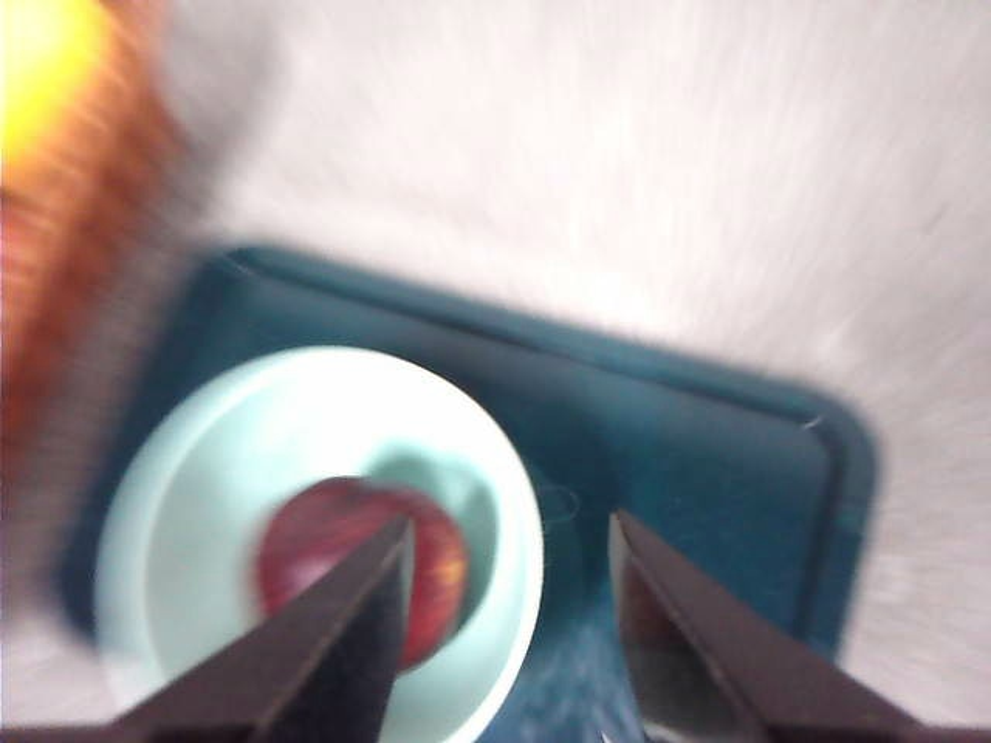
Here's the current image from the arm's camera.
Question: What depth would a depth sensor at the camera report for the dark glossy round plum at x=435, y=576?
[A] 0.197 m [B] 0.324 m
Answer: A

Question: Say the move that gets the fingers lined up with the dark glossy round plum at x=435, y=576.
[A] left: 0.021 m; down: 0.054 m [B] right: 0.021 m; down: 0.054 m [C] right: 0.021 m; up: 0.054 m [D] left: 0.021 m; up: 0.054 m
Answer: A

